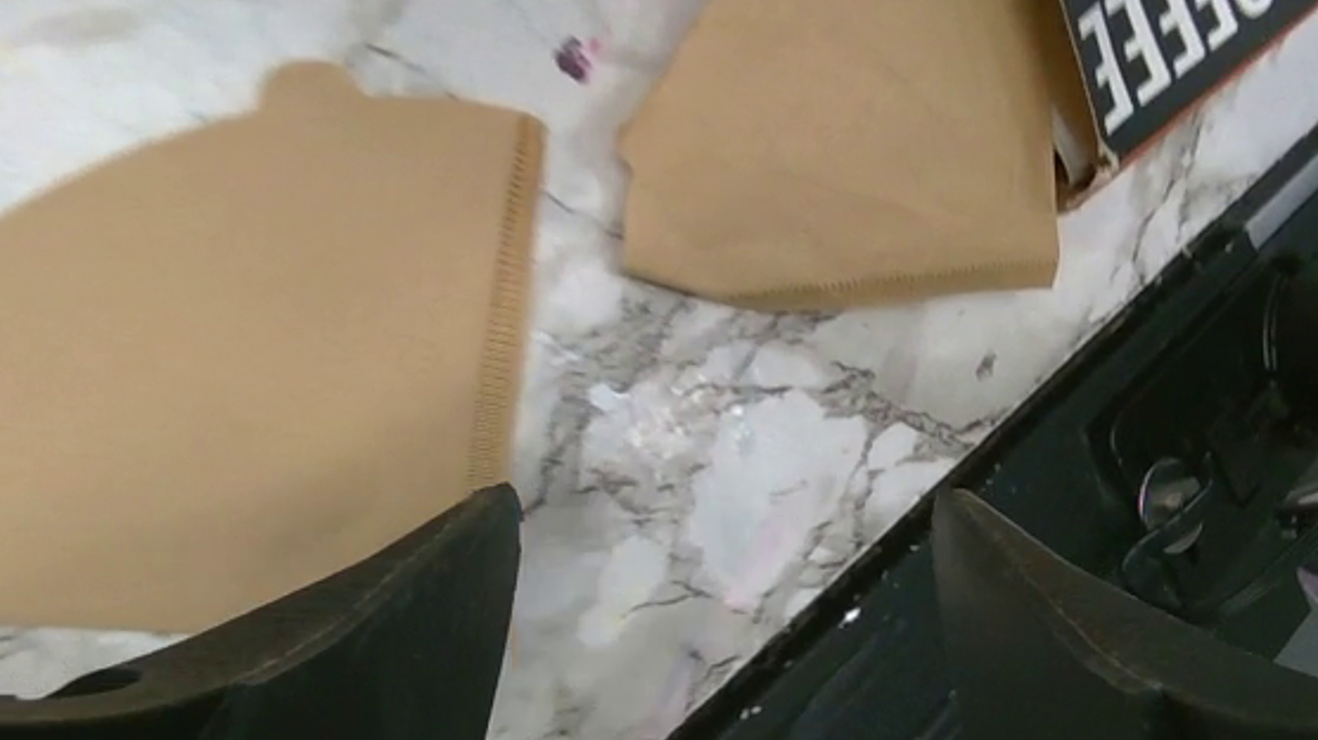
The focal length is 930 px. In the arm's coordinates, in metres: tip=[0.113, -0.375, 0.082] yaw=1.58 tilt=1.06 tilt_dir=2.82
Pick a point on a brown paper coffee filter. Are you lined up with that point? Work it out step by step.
Brown paper coffee filter: at (266, 311)
Spot straight below the gripper: (584, 503)
Offset right in the picture ≈ -0.065 m
Offset up in the picture ≈ 0.038 m
Picture right, in the arm's axes = (cos(yaw), sin(yaw)) = (cos(1.58), sin(1.58)) = (-0.009, 1.000)
Picture up, in the arm's axes = (-sin(yaw), cos(yaw)) = (-1.000, -0.009)
Move = offset right * picture right + offset up * picture up = -0.065 * (-0.009, 1.000) + 0.038 * (-1.000, -0.009) = (-0.037, -0.065) m
Goal = tip + move = (0.113, -0.375) + (-0.037, -0.065) = (0.076, -0.440) m
Distance to move = sqrt((-0.037)^2 + (-0.065)^2) = 0.075 m
Lined up (within 0.02 m)? 0.075 >= 0.02, so no
